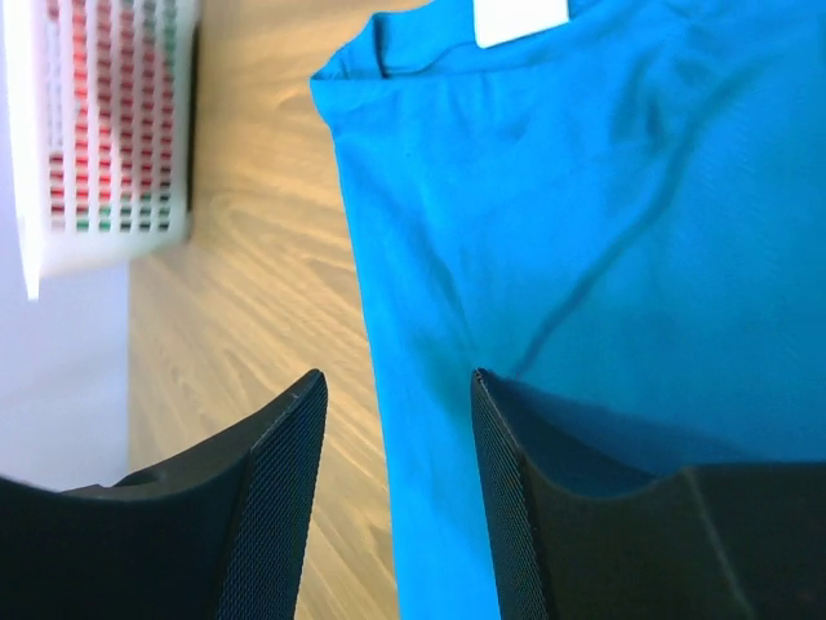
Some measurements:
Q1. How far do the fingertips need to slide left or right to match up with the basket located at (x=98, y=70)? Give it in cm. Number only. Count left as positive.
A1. +19.0

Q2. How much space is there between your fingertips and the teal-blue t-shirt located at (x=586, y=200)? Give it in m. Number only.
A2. 0.072

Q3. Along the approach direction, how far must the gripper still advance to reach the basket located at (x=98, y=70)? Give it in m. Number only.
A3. 0.237

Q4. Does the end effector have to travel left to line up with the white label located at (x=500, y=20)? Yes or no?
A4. No

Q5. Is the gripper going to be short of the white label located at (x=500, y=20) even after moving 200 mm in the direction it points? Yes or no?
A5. No

